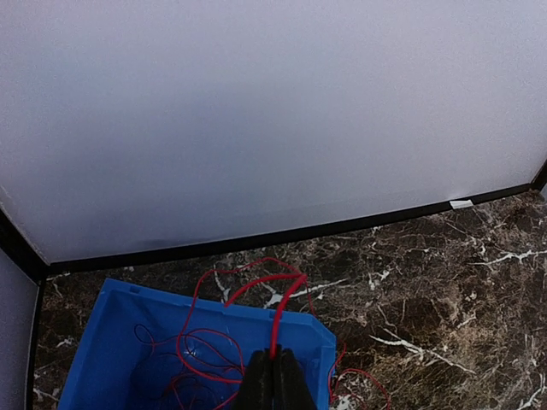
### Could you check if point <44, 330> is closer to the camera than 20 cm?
no

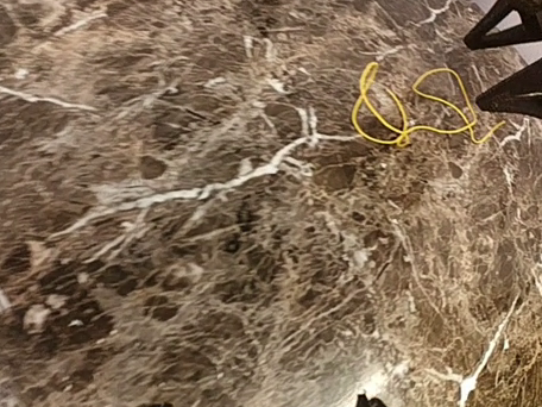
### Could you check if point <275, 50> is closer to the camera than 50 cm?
yes

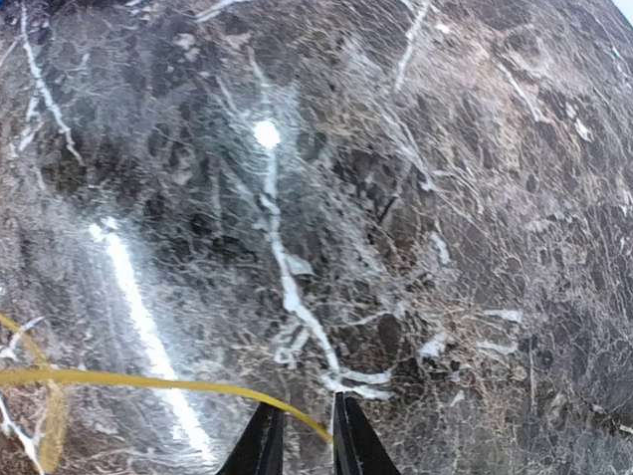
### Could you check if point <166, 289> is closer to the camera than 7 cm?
no

